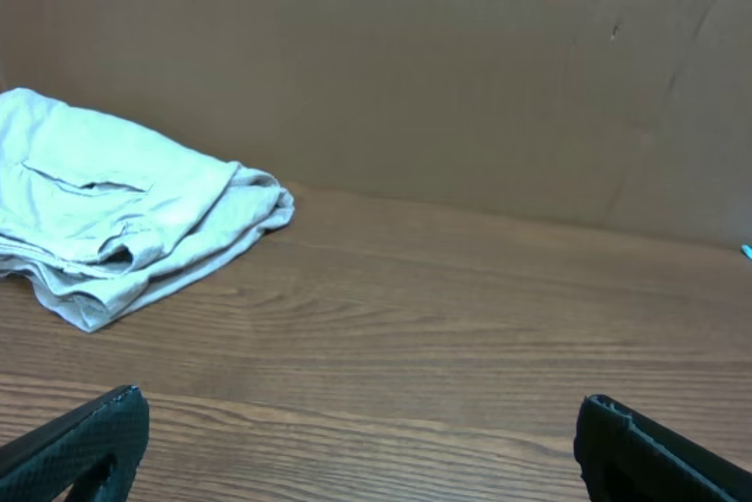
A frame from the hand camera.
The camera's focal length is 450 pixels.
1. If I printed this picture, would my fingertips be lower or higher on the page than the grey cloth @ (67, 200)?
lower
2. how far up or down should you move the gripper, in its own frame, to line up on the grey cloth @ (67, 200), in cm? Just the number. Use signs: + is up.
-6.5
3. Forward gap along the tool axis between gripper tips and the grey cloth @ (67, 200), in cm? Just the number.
31.6
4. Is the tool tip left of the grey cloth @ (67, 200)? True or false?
false
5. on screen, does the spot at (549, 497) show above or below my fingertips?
below
